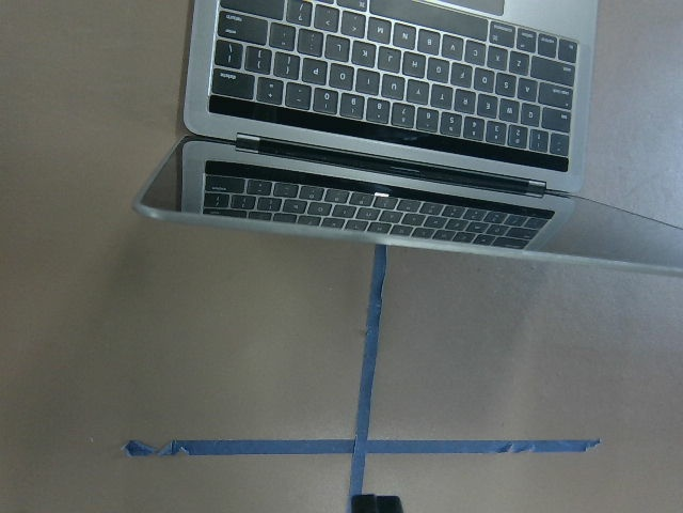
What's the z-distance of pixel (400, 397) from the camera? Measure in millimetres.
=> 369 mm.
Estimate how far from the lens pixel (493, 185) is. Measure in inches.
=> Close to 14.8 in.
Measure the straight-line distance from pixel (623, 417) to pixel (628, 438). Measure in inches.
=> 0.8 in
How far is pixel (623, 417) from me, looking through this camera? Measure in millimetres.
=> Looks like 427 mm.
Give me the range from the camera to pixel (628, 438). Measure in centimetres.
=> Roughly 42.9 cm from the viewpoint.
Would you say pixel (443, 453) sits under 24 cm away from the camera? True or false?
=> false
